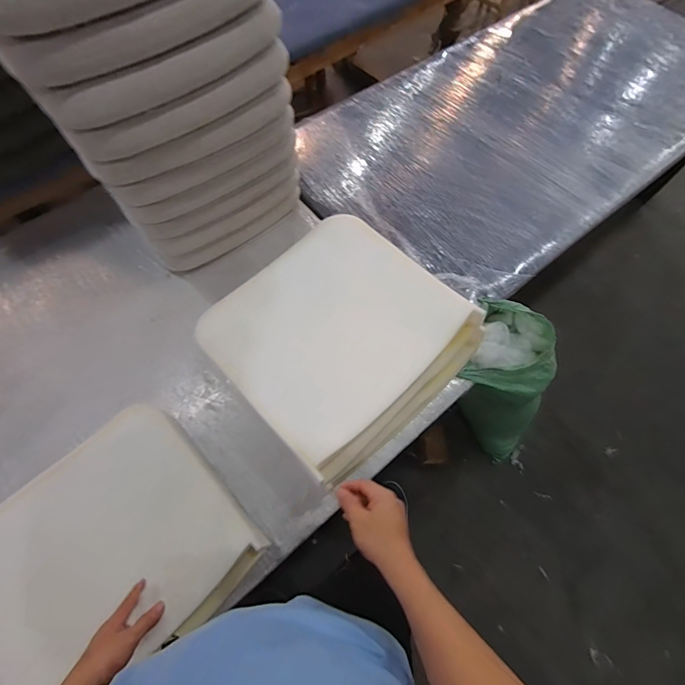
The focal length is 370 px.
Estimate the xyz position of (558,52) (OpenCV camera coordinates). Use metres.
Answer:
(0.839, -1.125, 1.439)

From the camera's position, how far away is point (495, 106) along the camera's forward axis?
53.07 inches

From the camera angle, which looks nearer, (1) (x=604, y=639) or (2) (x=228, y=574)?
(2) (x=228, y=574)

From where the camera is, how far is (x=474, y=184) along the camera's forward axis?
1119mm

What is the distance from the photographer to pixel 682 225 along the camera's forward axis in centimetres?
181.3

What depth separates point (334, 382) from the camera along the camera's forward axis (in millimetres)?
836

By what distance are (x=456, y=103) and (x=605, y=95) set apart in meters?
0.533

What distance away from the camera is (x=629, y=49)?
1438 millimetres

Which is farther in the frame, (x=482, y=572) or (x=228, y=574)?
(x=482, y=572)

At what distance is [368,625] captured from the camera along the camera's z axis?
0.520 metres

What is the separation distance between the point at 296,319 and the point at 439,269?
421 millimetres

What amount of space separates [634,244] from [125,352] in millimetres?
2183

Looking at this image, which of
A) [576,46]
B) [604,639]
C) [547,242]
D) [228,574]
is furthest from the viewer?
[576,46]

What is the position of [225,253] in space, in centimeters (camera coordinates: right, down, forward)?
(-33.2, -25.1, 104.7)

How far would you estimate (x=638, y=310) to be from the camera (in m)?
1.620

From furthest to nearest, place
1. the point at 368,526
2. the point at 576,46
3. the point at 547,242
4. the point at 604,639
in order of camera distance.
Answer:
the point at 576,46, the point at 604,639, the point at 547,242, the point at 368,526

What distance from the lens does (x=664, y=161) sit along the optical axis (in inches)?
47.76

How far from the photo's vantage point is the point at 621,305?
5.456 feet

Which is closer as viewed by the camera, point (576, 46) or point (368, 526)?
point (368, 526)

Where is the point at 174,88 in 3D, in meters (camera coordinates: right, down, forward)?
(-0.288, -0.435, 0.635)

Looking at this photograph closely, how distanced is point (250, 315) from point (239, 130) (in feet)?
1.273

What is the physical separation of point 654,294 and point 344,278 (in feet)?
5.141

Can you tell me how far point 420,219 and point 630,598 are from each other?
4.544ft
